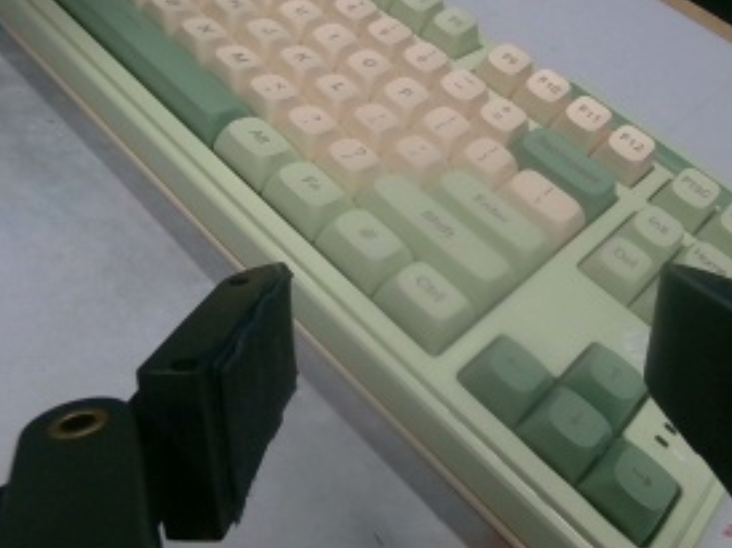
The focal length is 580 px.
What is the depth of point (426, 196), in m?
0.172
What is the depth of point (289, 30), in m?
0.216
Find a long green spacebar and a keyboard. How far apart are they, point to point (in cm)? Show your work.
Long green spacebar: at (188, 92), depth ~ 17.7 cm
Keyboard: at (386, 156), depth ~ 18.4 cm
Offset in the image plane ~ 6.3 cm
Depth offset = 18.4 - 17.7 = 0.7 cm
Total distance = sqrt(offset in the image plane**2 + depth offset**2) = sqrt(6.3**2 + 0.7**2) = 6.3 cm
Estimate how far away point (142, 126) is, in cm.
17.7
